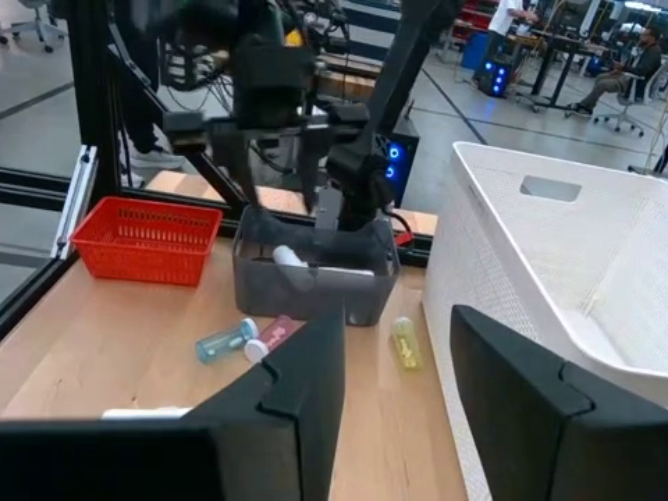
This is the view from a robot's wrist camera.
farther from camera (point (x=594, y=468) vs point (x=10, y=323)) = point (x=10, y=323)
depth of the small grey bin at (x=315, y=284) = 50.1 cm
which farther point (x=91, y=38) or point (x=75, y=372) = point (x=91, y=38)
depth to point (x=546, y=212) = 56.4 cm
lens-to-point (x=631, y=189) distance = 54.4 cm
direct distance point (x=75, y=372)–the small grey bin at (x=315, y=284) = 24.1 cm
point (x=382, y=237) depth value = 60.3 cm
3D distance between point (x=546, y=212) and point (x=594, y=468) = 57.3 cm
